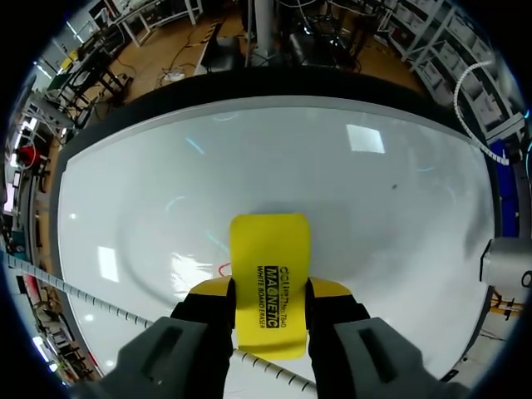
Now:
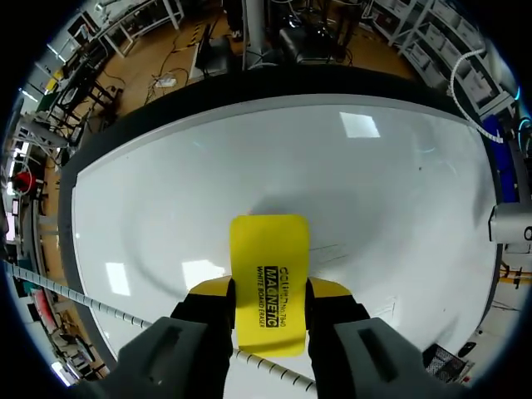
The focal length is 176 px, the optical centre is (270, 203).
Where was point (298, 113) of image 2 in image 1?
[244, 116]
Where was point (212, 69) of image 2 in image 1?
[216, 68]
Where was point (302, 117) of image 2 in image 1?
[247, 121]
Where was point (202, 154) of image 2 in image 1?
[151, 155]
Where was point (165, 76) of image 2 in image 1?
[175, 70]
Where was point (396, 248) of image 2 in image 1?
[342, 281]
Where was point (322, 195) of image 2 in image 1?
[250, 208]
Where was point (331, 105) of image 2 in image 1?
[285, 107]
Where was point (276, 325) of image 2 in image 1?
moved
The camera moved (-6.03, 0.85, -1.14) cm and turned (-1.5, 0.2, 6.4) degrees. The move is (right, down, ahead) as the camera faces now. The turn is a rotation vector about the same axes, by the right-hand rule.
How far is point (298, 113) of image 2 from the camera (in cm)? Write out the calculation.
In image 1: (244, 116)
Lens distortion: too large to triangulate
Depth ≈ 15.4 cm
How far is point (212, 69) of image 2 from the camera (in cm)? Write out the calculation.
In image 1: (216, 68)
Lens distortion: too large to triangulate
Depth ≈ 68.3 cm
